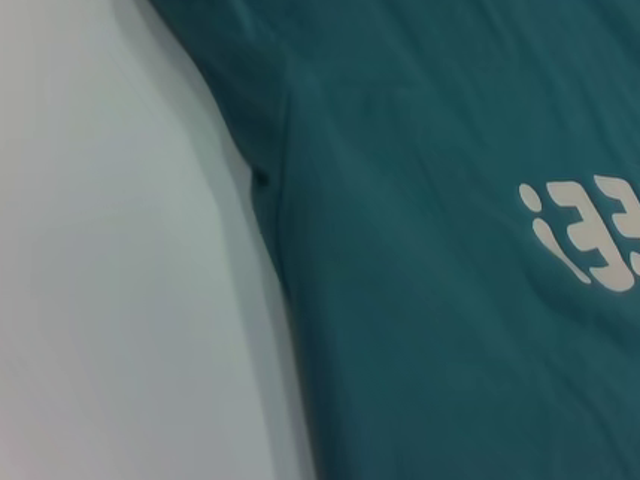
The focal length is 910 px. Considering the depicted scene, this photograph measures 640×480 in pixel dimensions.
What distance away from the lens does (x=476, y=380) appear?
293mm

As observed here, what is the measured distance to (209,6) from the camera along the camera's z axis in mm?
294

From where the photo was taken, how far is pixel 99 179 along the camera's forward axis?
247mm

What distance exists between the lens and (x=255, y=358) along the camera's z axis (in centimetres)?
25.0

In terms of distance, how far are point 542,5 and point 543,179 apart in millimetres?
131

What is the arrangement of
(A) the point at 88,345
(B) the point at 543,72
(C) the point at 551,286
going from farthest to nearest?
(B) the point at 543,72 → (C) the point at 551,286 → (A) the point at 88,345

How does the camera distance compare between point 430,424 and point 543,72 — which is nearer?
point 430,424

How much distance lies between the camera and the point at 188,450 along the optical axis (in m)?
0.23

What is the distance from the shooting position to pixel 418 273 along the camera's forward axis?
11.66 inches

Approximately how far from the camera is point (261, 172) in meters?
0.28

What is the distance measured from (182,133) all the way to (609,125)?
26.0 centimetres

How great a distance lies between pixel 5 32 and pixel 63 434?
0.374ft

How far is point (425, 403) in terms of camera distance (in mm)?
272

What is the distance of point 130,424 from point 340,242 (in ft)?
0.29

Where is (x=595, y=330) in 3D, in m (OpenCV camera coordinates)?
(0.108, 0.035, 0.354)

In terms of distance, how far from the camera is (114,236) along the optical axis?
9.51 inches

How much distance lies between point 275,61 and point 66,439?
0.457ft

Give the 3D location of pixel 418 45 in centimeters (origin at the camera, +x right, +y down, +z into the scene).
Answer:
(4.1, -8.1, 37.6)

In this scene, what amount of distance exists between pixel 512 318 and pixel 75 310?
162mm

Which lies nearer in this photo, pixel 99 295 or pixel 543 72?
pixel 99 295

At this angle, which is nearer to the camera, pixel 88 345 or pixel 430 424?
pixel 88 345

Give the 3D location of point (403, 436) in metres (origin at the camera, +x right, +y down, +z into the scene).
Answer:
(0.024, 0.056, 0.260)

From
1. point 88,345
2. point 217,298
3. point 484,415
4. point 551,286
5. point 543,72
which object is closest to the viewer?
point 88,345
